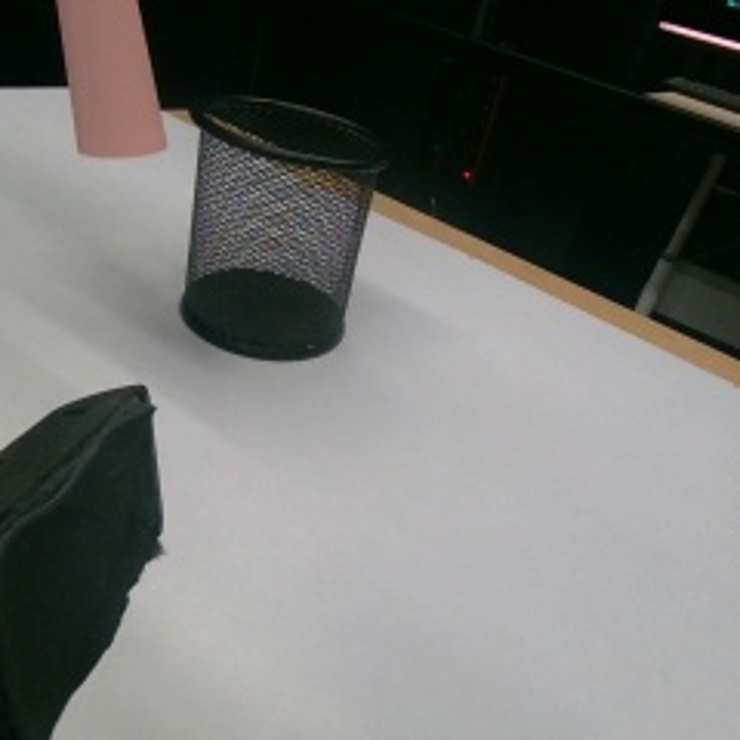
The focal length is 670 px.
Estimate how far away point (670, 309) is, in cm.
173.2
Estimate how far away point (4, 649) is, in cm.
5.8
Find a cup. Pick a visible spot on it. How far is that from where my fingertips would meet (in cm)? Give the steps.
Where the fingertips would meet: pixel (449, 408), depth ≈ 11.2 cm
Cup: pixel (269, 232), depth ≈ 28.2 cm
Forward = object depth − fingertip depth = 28.2 − 11.2 = 17.0 cm
Right of the fingertips ≈ -6.2 cm
Down from the fingertips ≈ -6.4 cm
Total distance = √(forward² + right² + down²) = √(17.0² + (-6.2)² + (-6.4)²) = 19.2 cm
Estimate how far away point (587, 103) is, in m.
1.10
